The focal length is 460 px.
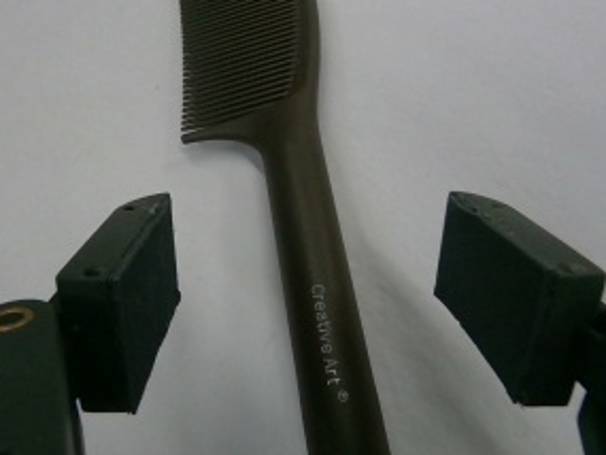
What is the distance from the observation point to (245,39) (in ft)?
0.541

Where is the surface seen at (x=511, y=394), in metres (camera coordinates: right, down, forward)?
(0.036, 0.029, 0.081)

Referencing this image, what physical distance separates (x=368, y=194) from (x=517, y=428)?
0.241ft

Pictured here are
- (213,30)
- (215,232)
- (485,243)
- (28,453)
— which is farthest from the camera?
(213,30)

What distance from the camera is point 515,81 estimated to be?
15.4 centimetres

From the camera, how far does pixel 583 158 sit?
0.141 m

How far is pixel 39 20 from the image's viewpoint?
7.46 inches

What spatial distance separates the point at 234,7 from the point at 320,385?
0.140 metres

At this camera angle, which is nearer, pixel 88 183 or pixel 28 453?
pixel 28 453

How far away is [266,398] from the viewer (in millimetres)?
123

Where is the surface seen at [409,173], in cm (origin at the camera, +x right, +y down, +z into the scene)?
(3.2, -1.7, 14.5)

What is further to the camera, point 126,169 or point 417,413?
point 126,169

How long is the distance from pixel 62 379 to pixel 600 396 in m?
0.075

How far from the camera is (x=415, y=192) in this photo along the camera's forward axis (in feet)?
0.466

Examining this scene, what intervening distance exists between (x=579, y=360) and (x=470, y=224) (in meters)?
0.029

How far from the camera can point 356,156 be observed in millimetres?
149

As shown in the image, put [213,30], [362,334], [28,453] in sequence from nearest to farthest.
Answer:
[28,453]
[362,334]
[213,30]

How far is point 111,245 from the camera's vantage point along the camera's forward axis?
77 millimetres

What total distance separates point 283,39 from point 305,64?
0.050ft

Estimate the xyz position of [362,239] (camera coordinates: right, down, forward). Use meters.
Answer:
(0.017, 0.003, 0.138)

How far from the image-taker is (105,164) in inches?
6.21

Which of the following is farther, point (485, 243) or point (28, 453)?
point (485, 243)

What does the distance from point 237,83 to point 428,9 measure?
7.4 cm
